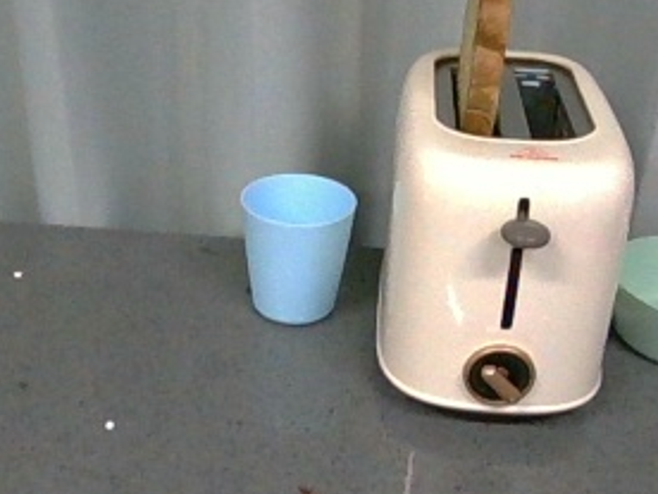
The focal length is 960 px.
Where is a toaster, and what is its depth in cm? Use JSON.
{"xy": [508, 223], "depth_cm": 47.9}
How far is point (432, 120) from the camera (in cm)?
53.5
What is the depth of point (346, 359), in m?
0.62
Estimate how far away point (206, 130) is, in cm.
72.8
